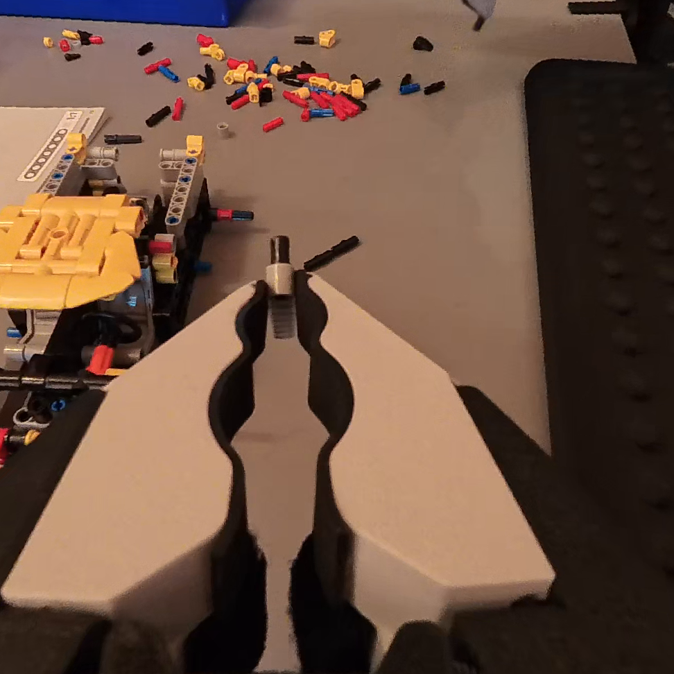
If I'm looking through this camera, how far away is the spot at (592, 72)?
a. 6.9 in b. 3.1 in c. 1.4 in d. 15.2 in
d.
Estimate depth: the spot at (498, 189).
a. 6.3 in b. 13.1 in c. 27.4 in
b.
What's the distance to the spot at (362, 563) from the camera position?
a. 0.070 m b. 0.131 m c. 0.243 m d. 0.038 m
a.
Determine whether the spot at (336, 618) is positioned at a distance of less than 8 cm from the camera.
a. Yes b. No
b.
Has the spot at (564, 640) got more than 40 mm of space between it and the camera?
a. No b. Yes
b.
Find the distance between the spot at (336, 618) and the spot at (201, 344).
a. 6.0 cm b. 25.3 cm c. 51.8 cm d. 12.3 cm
d.
